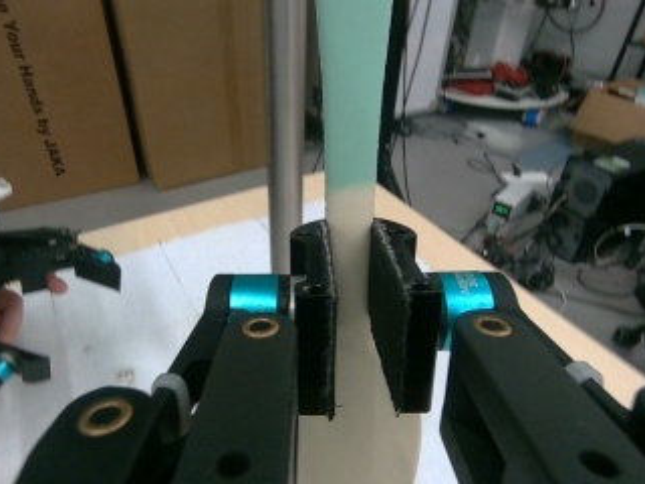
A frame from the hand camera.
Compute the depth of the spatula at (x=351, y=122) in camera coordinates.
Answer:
Approx. 8.7 centimetres
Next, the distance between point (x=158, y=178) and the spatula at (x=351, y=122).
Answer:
Approx. 197.2 centimetres
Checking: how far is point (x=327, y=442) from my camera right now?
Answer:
Approx. 11.0 centimetres
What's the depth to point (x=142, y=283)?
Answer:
Approx. 46.6 centimetres
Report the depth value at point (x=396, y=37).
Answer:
Approx. 126.5 centimetres
